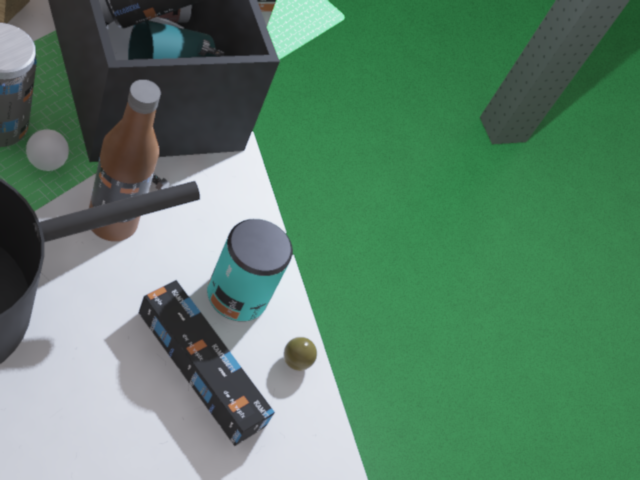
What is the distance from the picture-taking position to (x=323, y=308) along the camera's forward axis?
7.461ft

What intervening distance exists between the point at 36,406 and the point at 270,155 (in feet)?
4.720

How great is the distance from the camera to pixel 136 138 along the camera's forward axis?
1090 mm

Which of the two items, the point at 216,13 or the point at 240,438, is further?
the point at 216,13

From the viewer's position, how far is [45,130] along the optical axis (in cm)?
122.4

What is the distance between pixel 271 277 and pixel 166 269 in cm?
15.2

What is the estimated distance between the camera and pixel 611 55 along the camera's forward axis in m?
3.055

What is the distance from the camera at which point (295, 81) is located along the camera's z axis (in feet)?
8.597

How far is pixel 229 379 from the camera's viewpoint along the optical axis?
1.124m

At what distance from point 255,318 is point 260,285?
8.2 centimetres

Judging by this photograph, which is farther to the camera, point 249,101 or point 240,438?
point 249,101

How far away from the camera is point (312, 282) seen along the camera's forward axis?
7.555ft

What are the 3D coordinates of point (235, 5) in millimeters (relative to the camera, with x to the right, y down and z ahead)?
(-104, -289, 1302)

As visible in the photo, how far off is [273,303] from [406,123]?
4.878ft

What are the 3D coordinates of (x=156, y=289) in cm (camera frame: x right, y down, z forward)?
(-17.9, 5.4, 115.9)

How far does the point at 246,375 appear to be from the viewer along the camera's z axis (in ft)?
3.718

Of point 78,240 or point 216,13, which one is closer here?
point 78,240

